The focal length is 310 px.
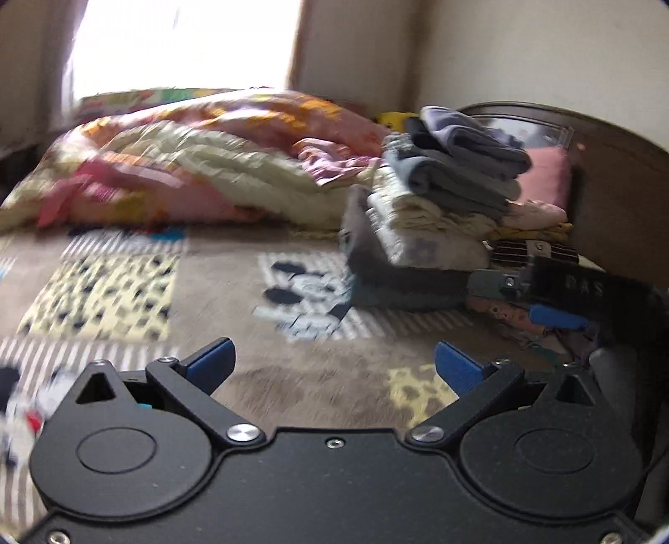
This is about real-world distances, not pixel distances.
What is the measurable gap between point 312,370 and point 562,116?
1157 millimetres

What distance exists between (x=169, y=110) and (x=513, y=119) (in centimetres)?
133.6

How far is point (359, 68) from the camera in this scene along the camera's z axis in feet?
5.045

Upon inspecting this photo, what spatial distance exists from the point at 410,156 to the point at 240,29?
1.548 m

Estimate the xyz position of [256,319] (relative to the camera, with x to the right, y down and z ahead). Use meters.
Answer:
(-0.121, 0.075, 0.465)

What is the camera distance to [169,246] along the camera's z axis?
61.3cm

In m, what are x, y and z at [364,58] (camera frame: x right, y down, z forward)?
(0.176, -1.241, 1.512)

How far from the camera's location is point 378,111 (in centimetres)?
171.2

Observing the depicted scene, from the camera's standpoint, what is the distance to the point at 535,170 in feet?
2.769

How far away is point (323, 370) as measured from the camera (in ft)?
1.292

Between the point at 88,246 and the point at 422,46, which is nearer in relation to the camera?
the point at 88,246

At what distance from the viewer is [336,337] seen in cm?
45.7

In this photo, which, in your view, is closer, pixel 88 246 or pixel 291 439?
pixel 291 439

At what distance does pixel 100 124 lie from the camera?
2.802ft

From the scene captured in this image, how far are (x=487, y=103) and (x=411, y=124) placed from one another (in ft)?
3.270

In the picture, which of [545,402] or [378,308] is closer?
[545,402]

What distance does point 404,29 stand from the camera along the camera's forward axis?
1461mm
